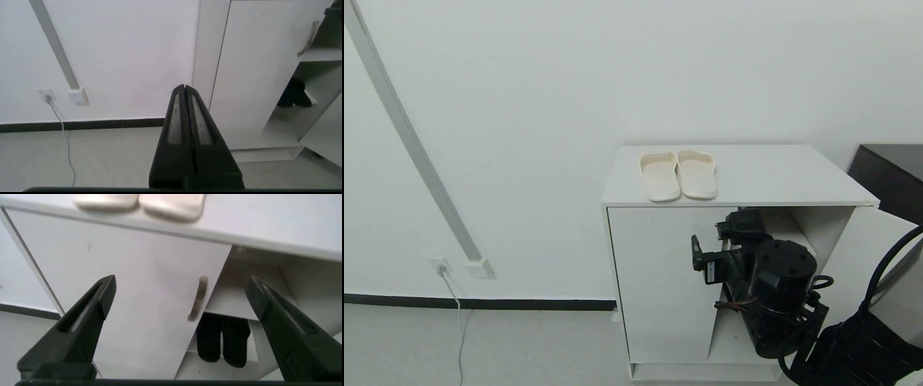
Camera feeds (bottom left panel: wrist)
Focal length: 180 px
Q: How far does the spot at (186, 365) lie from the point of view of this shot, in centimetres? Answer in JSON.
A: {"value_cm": 69.8}
